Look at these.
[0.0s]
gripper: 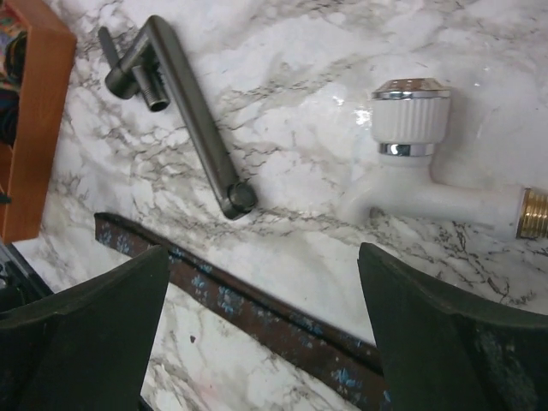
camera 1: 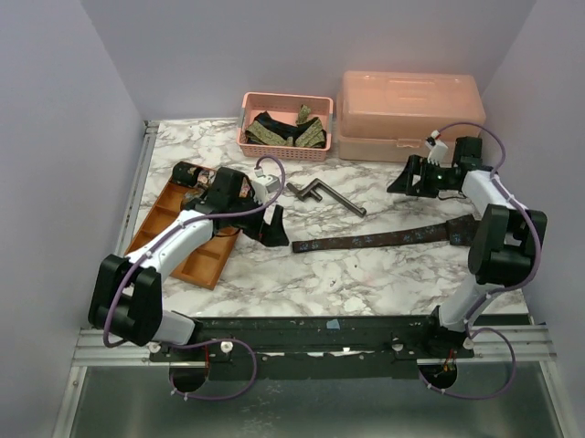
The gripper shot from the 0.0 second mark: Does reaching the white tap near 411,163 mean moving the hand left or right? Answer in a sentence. That's right.
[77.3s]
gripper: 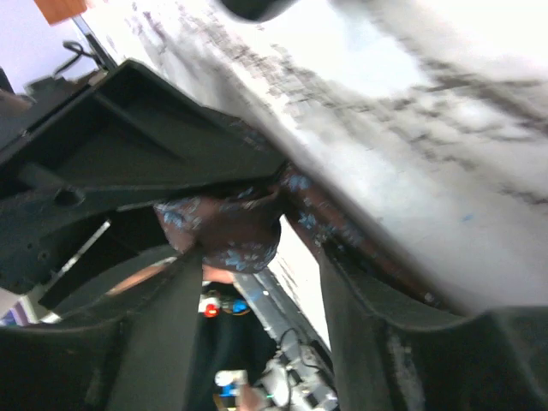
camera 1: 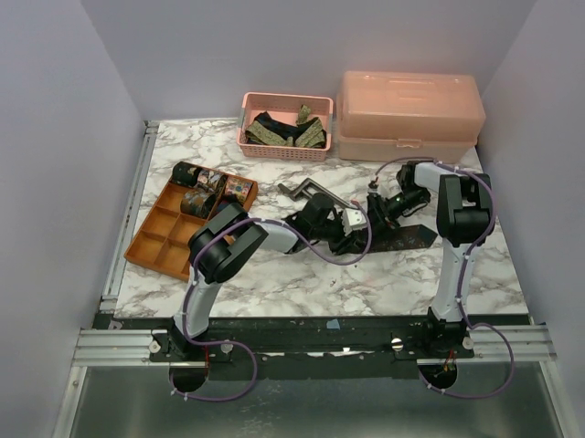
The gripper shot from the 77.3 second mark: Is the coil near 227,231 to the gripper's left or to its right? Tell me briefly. Looks like left.
